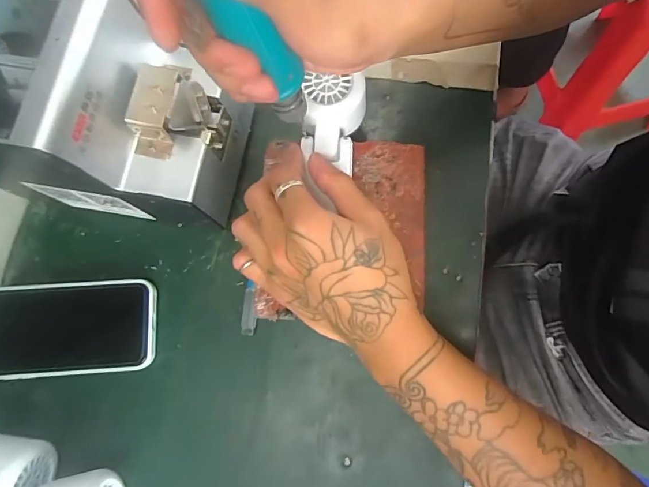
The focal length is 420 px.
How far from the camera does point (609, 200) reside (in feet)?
1.26

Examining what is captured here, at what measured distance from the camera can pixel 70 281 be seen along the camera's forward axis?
1.250 ft

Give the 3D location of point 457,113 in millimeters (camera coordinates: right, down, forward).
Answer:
(126, -123, 390)

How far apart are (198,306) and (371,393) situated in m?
0.16

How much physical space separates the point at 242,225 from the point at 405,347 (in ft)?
0.46

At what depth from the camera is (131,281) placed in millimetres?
378

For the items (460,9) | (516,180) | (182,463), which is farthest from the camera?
(516,180)

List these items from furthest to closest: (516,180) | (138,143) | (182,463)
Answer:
1. (516,180)
2. (182,463)
3. (138,143)

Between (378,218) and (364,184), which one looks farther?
(364,184)

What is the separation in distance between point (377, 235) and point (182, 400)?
22.4cm

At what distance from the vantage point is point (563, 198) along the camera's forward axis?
0.45m

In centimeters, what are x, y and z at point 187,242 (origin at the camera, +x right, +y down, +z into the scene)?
(-12.0, -0.1, 39.1)

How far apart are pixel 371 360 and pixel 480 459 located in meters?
0.09

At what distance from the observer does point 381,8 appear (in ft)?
0.73

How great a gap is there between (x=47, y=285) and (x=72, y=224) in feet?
0.19

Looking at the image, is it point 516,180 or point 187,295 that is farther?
point 516,180

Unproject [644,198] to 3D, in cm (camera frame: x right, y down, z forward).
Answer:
(28.0, -4.0, 34.5)

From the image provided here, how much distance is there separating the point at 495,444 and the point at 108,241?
354 mm

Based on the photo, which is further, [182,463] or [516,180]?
[516,180]

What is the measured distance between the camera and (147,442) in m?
0.36

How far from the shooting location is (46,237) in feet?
1.31

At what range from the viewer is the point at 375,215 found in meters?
0.29

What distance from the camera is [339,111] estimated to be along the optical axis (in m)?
0.32
